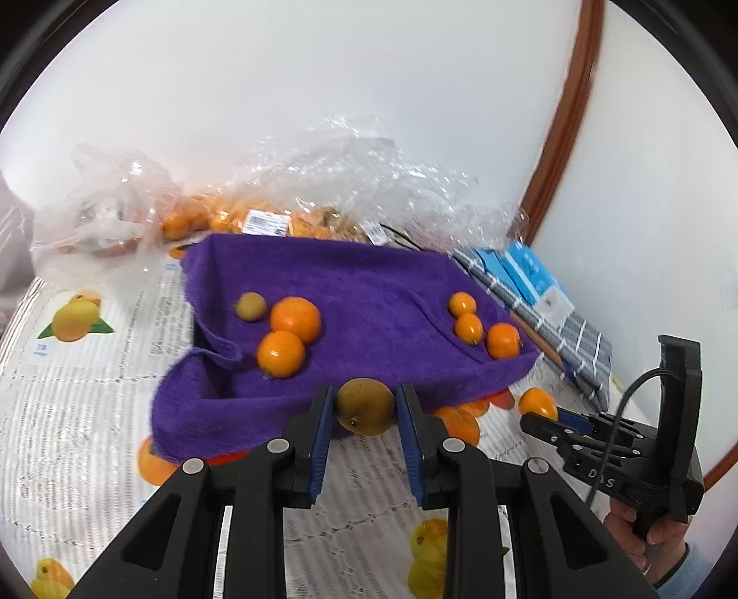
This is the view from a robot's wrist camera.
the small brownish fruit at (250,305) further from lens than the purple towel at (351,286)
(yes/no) no
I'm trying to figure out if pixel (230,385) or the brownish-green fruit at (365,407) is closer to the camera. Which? The brownish-green fruit at (365,407) is closer.
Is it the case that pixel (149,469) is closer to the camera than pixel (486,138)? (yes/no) yes
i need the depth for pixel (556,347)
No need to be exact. It's 31 centimeters away.
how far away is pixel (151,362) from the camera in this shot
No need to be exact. The camera is 16 centimeters from pixel (151,362).
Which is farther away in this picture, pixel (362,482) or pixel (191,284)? Pixel (191,284) is more distant.
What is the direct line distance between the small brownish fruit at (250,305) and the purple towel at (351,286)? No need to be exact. Around 13 centimeters.
